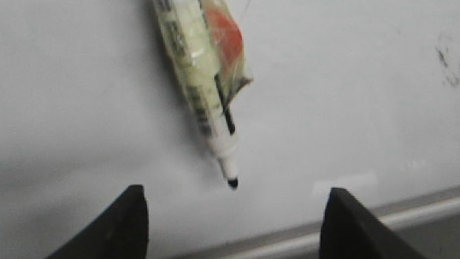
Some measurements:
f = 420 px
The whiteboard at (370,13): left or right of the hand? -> The answer is right.
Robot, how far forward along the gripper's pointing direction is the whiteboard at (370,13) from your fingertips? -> 8.0 cm in the pointing direction.
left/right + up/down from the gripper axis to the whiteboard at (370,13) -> Move the gripper 5.8 cm right and 4.2 cm up.
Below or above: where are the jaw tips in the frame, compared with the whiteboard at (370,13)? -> The jaw tips appear below the whiteboard at (370,13) in the frame.
